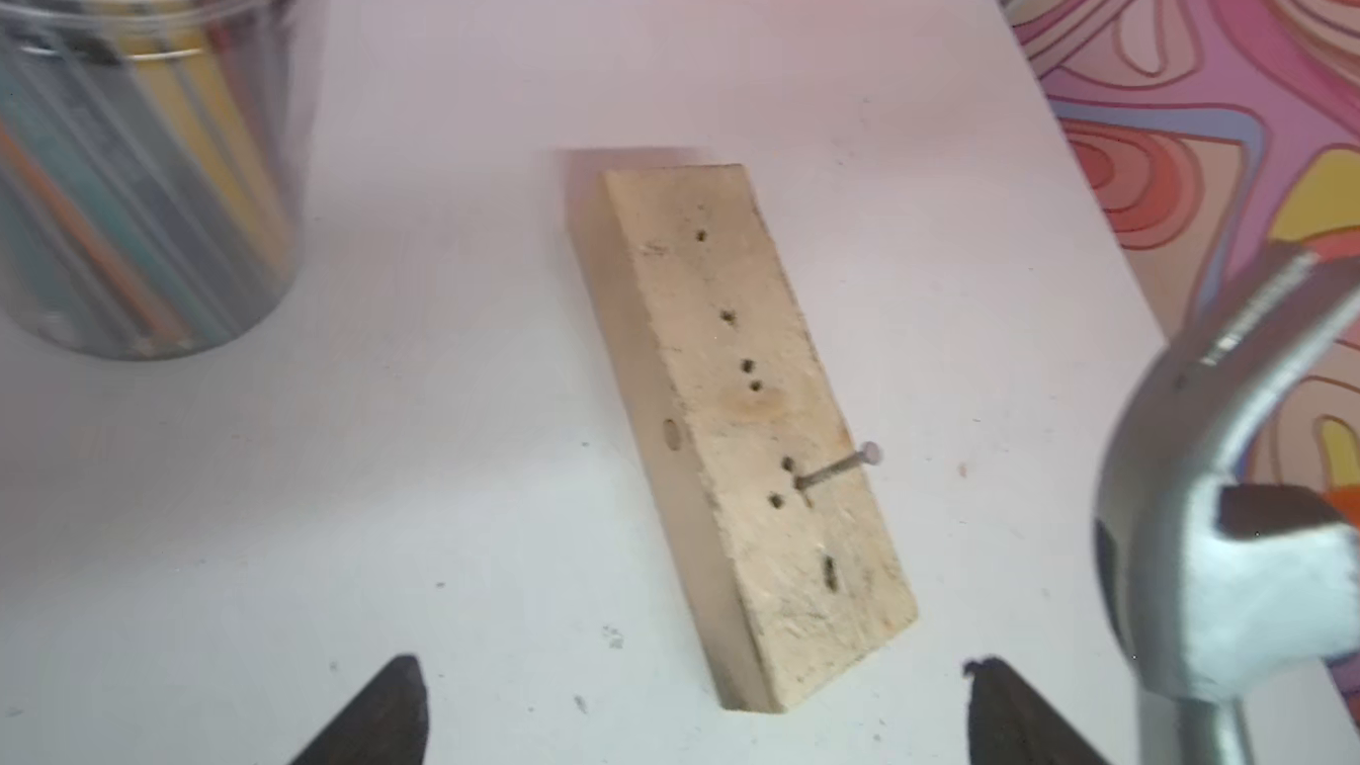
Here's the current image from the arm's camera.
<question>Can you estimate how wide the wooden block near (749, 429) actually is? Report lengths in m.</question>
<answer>About 0.087m.</answer>
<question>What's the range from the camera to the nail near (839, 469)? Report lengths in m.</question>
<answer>About 0.283m.</answer>
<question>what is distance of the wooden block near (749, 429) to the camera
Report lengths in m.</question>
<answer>About 0.269m.</answer>
